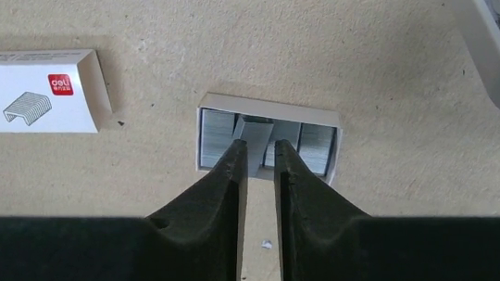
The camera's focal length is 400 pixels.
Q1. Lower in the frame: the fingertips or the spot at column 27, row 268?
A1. the spot at column 27, row 268

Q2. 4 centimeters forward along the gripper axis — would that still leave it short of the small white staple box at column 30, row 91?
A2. no

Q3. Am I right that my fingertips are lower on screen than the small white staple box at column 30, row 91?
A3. yes

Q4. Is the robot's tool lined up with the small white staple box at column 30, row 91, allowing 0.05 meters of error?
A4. no

